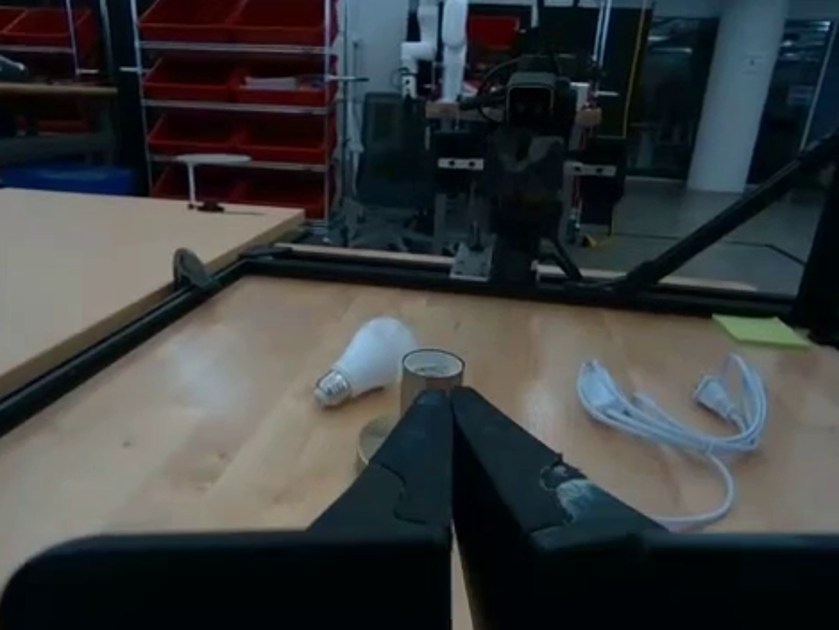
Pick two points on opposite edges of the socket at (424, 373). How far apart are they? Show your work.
Physical span ~ 4.5 cm
Opposite edges: (399, 387), (459, 356)
Span in pixels = sqrt((459 - 399)**2 + (387 - 356)**2) = 68 px
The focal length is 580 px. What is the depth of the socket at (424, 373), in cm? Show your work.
Depth = focal length * physical span / span in pixels = 580 * 4.5 / 68 = 38.4 cm
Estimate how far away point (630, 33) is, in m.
4.674
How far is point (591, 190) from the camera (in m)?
0.568
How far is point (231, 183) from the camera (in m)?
3.699
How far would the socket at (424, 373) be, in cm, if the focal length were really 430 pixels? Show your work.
Depth = focal length * physical span / span in pixels = 430 * 4.5 / 68 = 28.5 cm
